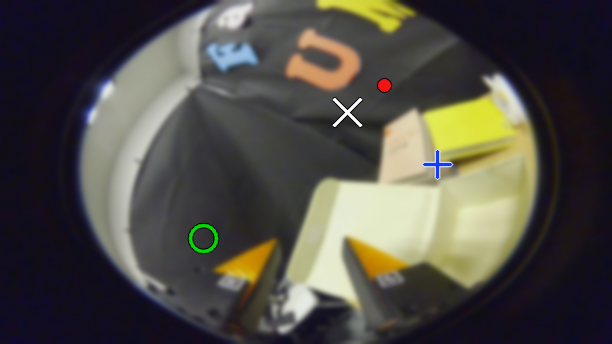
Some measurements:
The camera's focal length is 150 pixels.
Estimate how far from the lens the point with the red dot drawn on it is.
The camera is 43.5 cm from the point with the red dot drawn on it.
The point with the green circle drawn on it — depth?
The depth is 62.5 cm.
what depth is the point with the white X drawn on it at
64.3 cm or so.
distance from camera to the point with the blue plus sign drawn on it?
I'd say 29.1 cm.
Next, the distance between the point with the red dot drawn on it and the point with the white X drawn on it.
Close to 24.5 cm.
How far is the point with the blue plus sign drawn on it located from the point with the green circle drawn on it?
Best guess: 106.3 cm.
